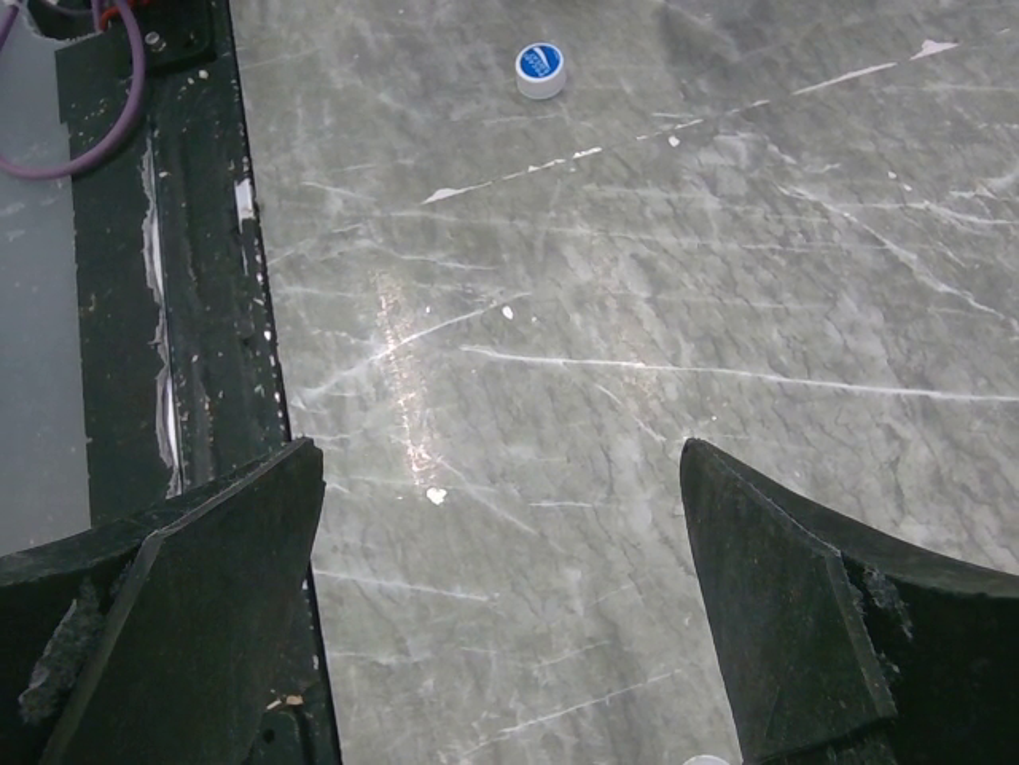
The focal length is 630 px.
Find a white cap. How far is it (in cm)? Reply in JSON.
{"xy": [538, 62], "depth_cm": 37.6}
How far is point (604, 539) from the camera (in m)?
0.311
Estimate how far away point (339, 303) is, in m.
0.364
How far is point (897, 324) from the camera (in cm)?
32.3
